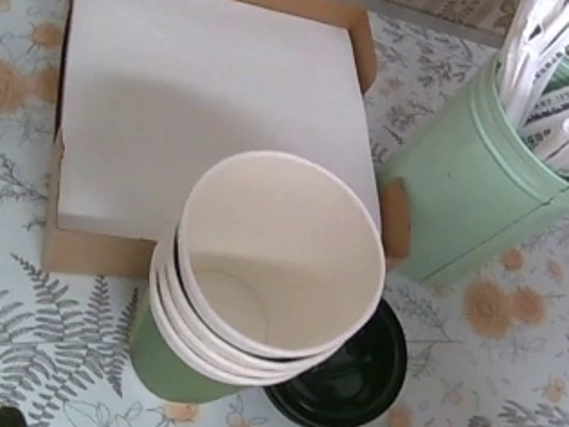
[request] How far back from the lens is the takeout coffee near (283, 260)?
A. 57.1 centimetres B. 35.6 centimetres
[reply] B.
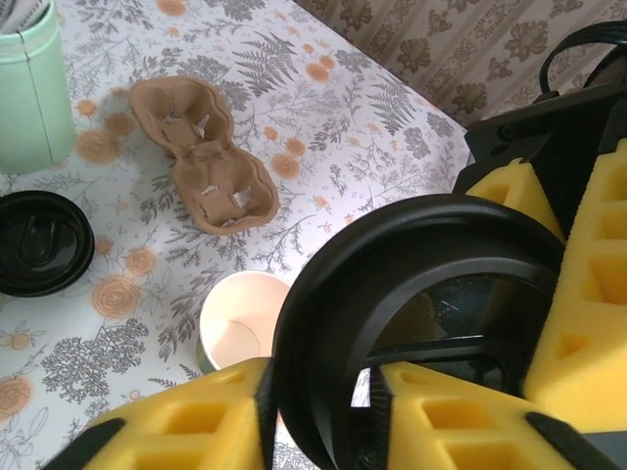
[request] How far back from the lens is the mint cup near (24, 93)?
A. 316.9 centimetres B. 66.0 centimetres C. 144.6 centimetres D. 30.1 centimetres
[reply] D.
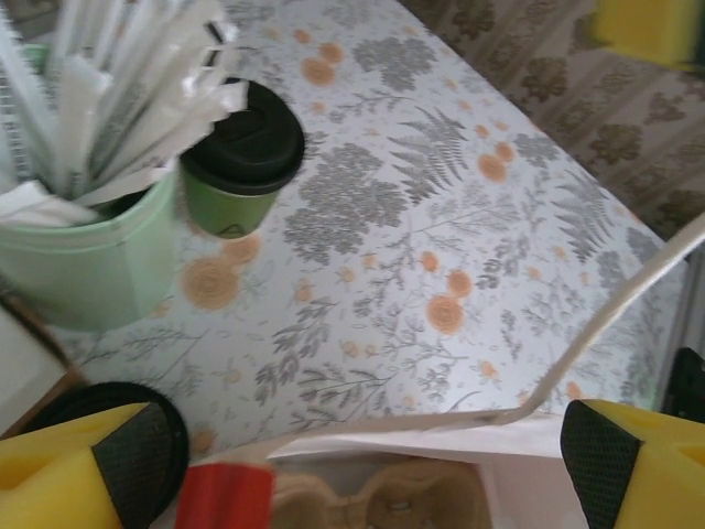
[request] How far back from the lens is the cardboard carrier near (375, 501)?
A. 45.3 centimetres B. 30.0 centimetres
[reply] B.
